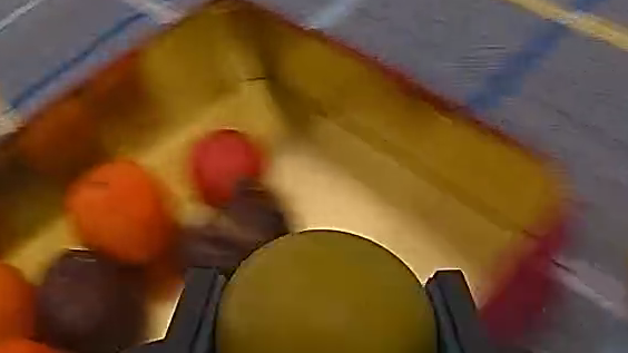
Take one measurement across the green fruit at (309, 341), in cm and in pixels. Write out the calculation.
Real span ≈ 3.6 cm
Endpoints: (215, 341), (435, 341)
Apparent span = 435 − 215 = 220 px
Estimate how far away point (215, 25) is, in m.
0.283
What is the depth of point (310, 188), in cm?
25.9
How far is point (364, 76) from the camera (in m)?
0.231
